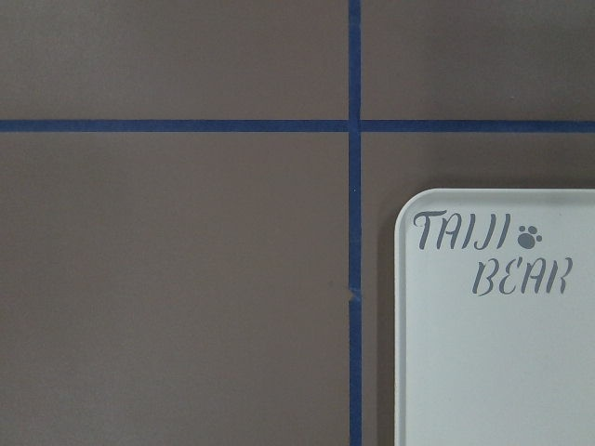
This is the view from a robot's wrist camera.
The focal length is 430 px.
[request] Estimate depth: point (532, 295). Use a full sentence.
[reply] Point (532, 295) has a depth from the camera of 34.8 cm.
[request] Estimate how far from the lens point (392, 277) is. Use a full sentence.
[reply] The estimated depth of point (392, 277) from the camera is 34.9 cm.
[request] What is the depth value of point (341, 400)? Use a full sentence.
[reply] In this image, the depth of point (341, 400) is roughly 35.0 cm.
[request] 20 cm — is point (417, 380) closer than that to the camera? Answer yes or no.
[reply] no
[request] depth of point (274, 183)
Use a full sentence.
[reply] From the viewpoint of this photo, point (274, 183) is 34.8 cm away.
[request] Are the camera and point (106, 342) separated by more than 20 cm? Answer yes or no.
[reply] yes
